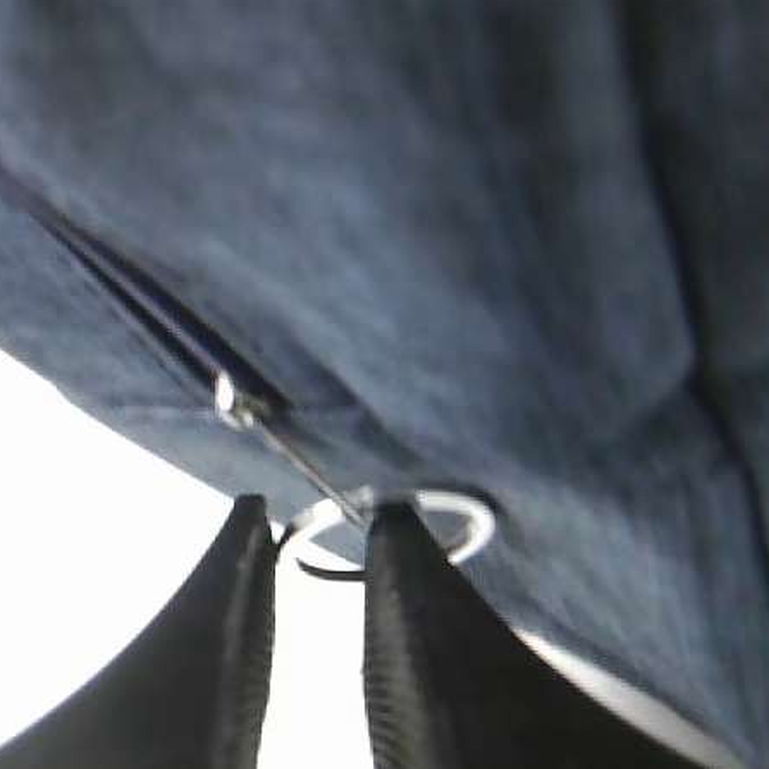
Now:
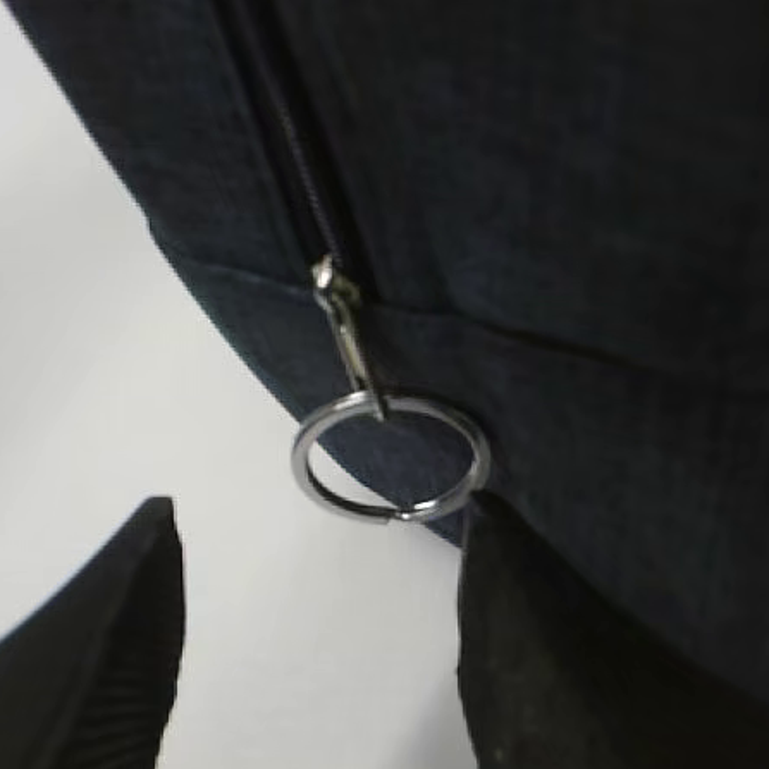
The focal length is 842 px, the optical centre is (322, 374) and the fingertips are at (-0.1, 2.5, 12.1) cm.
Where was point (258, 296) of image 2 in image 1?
[177, 427]
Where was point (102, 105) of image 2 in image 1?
out of view
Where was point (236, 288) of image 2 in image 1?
[154, 424]
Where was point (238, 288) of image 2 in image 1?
[156, 423]
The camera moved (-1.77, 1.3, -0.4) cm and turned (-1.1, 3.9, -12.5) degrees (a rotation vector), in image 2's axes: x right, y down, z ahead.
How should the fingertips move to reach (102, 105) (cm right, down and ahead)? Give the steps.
Same point in image 1: out of view, so can't triangulate
Depth ≈ 10.3 cm
Right of the camera = (x − centre x) × depth / focal length = (102 − 322) × 10.3 / 842 = -2.7 cm
Down from the camera = (y − centre y) × depth / focal length = (105 − 374) × 10.3 / 842 = -3.3 cm
Offset = (right, down, depth) − fingertips = (-2.7, -3.3, 10.3) − (-0.1, 2.5, 12.1) = (-2.6, -5.8, -1.8) cm
Between the fingers? no
